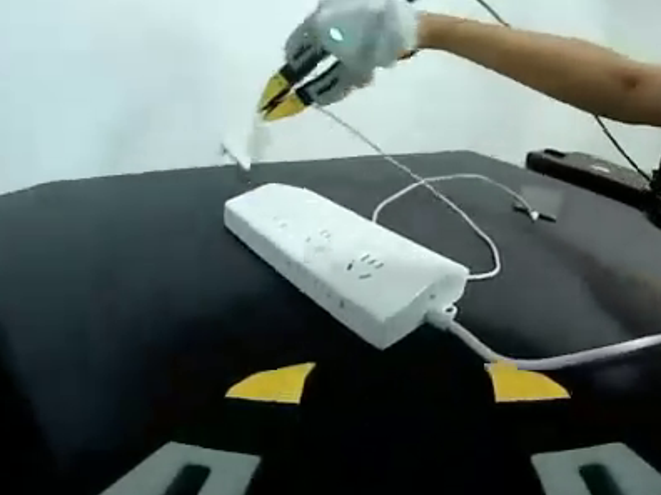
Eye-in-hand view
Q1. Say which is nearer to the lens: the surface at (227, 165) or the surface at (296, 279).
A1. the surface at (296, 279)

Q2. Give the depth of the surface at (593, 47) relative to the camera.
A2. 240 mm

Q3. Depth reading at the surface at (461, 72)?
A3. 796 mm

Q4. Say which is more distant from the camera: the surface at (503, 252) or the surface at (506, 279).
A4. the surface at (503, 252)

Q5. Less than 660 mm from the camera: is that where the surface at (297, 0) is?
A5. yes

